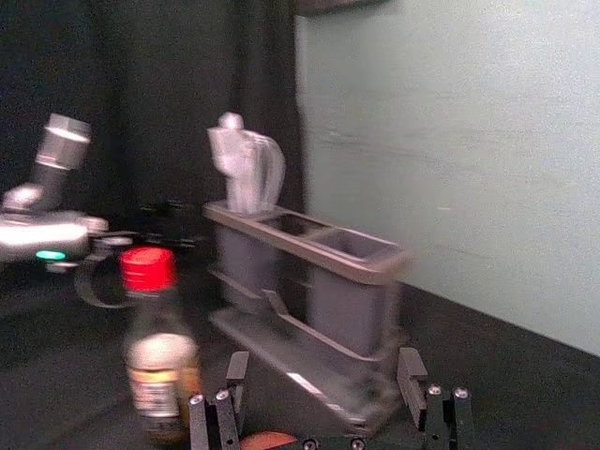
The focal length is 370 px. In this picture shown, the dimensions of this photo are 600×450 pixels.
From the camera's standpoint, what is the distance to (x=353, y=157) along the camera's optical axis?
96.7cm

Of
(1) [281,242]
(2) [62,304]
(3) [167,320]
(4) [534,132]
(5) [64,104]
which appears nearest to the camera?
(3) [167,320]

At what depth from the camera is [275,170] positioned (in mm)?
404

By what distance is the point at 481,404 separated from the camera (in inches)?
14.24

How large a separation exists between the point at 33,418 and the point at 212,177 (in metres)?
0.741

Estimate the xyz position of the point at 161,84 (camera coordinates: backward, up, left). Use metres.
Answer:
(-0.868, 0.334, 0.326)

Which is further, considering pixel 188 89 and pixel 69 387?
pixel 188 89

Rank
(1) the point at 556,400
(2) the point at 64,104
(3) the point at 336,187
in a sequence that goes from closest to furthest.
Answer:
1. (1) the point at 556,400
2. (2) the point at 64,104
3. (3) the point at 336,187

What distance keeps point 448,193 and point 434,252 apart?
0.484 feet

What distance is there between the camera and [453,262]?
0.846 m

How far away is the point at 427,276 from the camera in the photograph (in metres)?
0.901

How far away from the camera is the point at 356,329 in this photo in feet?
1.018

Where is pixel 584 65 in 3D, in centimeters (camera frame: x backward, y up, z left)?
(-59.7, 26.3, -46.5)

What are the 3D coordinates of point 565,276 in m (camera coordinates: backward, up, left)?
(-0.693, -0.095, -0.504)

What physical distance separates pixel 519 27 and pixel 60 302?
34.13 inches

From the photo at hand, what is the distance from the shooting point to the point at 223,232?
0.424 m

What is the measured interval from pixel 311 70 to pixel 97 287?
0.755 m

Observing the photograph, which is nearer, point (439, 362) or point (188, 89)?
point (439, 362)

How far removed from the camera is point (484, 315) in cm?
49.8

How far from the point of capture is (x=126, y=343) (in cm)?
43.6

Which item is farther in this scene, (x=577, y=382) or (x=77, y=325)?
(x=77, y=325)

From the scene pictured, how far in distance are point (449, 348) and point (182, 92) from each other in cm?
80.8

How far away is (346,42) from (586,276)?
71.4 cm
